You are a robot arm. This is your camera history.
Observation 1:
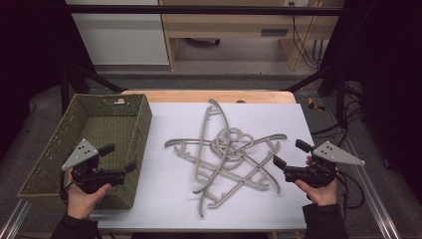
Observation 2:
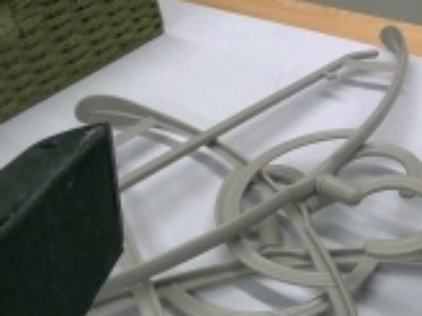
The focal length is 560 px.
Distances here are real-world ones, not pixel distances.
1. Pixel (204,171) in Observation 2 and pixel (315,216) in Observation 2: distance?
9.5 centimeters
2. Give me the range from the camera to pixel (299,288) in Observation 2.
31.1 centimeters
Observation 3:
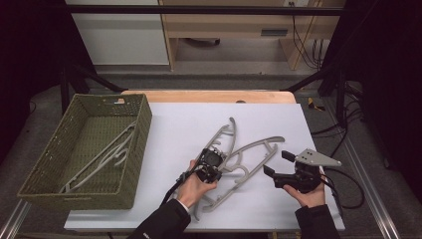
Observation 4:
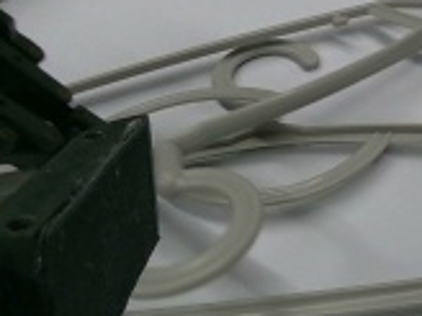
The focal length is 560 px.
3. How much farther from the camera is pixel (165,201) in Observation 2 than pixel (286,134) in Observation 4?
11.0 centimeters
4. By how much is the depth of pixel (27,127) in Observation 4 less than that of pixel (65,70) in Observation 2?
31.4 centimeters
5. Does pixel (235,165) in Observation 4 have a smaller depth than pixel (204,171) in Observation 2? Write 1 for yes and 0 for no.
1
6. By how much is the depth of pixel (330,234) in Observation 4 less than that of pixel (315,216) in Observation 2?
10.8 centimeters
